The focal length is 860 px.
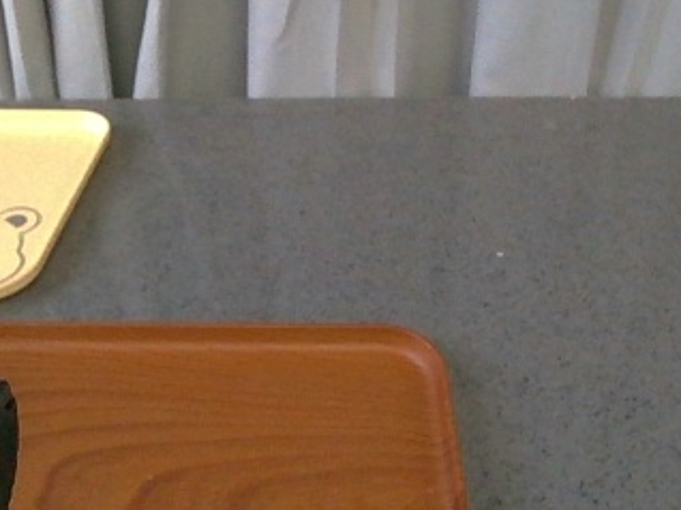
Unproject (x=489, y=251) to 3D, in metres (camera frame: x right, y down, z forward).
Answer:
(0.092, -0.002, 0.538)

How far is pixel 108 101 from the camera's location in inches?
27.62

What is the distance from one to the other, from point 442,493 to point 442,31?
0.421m

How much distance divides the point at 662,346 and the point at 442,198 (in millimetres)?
180

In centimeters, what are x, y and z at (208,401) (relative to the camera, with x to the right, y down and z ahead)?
(-6.6, 7.3, 42.8)

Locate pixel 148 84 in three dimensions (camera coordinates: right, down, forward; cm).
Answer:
(-16.0, -14.2, 70.1)

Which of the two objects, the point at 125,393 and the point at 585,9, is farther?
the point at 585,9

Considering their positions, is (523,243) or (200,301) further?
(523,243)

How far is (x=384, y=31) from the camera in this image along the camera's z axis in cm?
67.4

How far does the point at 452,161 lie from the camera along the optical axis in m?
0.626

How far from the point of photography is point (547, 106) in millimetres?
698

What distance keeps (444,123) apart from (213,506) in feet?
1.285

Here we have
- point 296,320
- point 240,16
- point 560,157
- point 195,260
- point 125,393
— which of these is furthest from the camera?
point 240,16

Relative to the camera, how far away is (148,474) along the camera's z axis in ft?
1.282

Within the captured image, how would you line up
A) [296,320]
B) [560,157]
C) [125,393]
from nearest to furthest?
[125,393], [296,320], [560,157]

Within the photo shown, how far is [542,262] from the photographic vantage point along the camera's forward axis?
53.0cm

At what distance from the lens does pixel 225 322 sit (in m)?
0.481

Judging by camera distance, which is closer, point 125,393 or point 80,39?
point 125,393

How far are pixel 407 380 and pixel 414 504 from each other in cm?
7.6

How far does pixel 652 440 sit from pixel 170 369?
0.241 metres

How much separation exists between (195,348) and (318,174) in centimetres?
19.6

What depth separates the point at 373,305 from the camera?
0.493m

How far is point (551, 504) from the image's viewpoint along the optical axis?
0.386 metres
